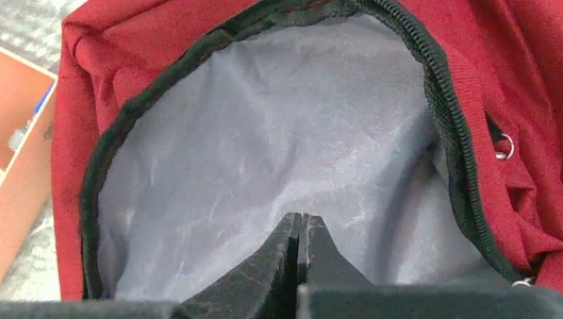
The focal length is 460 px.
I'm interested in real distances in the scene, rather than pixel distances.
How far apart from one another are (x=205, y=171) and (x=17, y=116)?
241 mm

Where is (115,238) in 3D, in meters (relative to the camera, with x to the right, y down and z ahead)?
(-0.096, 0.046, 0.278)

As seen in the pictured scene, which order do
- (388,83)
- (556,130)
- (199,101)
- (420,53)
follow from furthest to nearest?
(199,101), (556,130), (388,83), (420,53)

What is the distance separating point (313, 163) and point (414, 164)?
4.9 centimetres

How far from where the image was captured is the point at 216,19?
0.306 metres

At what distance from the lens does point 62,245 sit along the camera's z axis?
33.4cm

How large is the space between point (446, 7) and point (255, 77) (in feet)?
0.343

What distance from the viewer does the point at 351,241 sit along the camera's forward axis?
0.670ft

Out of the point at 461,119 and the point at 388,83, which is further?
the point at 388,83

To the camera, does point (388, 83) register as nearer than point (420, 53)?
No

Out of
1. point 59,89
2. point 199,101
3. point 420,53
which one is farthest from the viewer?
point 59,89

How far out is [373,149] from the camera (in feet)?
0.655

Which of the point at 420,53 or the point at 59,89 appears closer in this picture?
the point at 420,53

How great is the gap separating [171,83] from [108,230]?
0.094 meters

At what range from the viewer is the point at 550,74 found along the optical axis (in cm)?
22.7

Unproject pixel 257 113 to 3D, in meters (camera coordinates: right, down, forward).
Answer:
(-0.012, -0.024, 0.241)

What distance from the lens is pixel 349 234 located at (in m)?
0.204

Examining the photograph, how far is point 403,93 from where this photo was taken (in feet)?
0.640

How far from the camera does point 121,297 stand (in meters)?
0.273

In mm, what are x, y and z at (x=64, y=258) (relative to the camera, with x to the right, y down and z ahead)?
(-150, 69, 332)

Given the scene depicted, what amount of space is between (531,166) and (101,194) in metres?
0.238

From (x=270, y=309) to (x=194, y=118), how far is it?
0.201 m

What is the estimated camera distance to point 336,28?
211 mm
